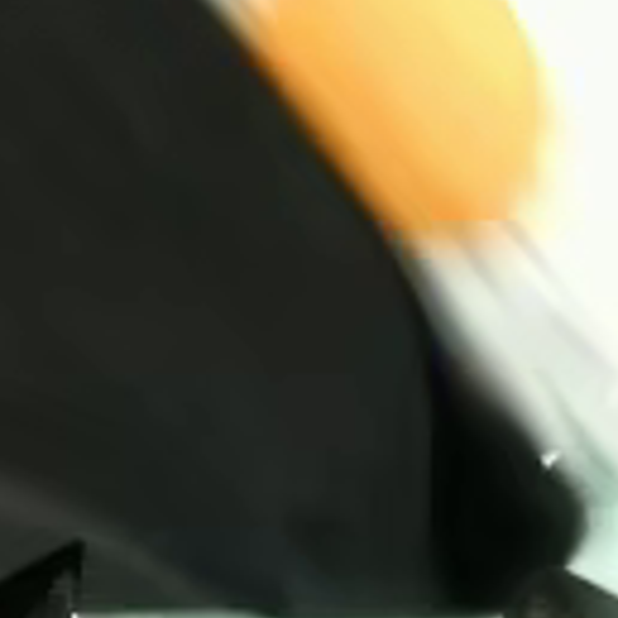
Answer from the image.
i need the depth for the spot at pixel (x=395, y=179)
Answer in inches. 6.2
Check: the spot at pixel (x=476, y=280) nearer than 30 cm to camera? yes
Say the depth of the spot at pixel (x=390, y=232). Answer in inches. 6.4
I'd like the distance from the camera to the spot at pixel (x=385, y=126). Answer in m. 0.152
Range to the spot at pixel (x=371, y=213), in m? 0.162
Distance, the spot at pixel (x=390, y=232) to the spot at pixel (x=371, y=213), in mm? 4
